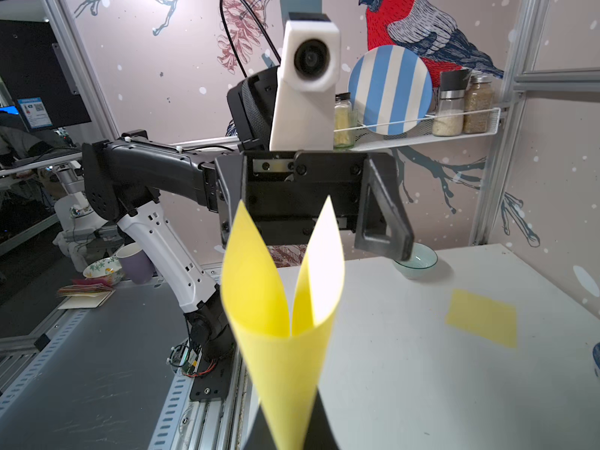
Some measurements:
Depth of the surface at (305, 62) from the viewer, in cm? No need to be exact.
16 centimetres

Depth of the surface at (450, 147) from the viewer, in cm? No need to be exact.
72 centimetres

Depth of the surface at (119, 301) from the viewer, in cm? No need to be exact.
71 centimetres

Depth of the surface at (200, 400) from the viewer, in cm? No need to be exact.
46 centimetres

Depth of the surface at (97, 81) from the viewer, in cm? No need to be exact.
58 centimetres

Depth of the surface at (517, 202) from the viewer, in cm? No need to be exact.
71 centimetres

